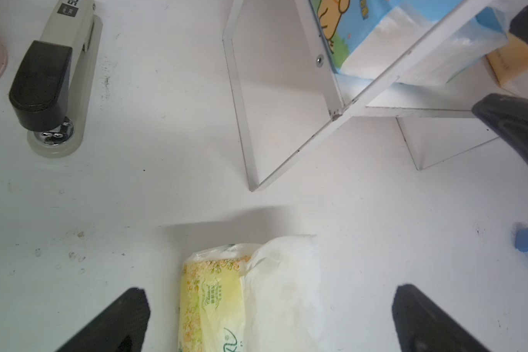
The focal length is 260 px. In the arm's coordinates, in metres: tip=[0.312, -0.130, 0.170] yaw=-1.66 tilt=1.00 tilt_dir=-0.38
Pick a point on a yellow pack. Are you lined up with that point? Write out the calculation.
Yellow pack: pixel (216, 303)
Where the gripper would land if it went straight down: (207, 295)
Gap right in the picture ≈ 0.007 m
Gap up in the picture ≈ -0.005 m
Picture right, in the arm's axes = (cos(yaw), sin(yaw)) = (cos(-1.66), sin(-1.66)) = (-0.089, -0.996)
Picture up, in the arm's axes = (-sin(yaw), cos(yaw)) = (0.996, -0.089)
Move = gap right × picture right + gap up × picture up = 0.007 × (-0.089, -0.996) + (-0.005) × (0.996, -0.089) = (-0.006, -0.007) m
Goal = tip + move = (0.312, -0.130) + (-0.006, -0.007) = (0.306, -0.137) m
Length of the move = √((-0.006)² + (-0.007)²) = 0.009 m
Lined up (within 0.02 m)? 0.009 < 0.02, so yes
